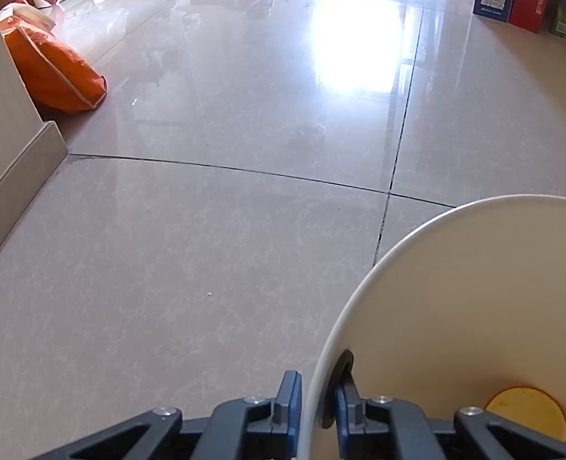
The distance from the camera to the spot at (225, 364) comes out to 37.0 cm.
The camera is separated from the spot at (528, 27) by 82.1 cm.
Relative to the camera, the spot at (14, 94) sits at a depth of 49.2 cm.
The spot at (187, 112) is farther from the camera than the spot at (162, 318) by 23.6 cm.
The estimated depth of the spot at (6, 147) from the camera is 50.2 cm.
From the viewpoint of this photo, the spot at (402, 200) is 47.5 cm away.
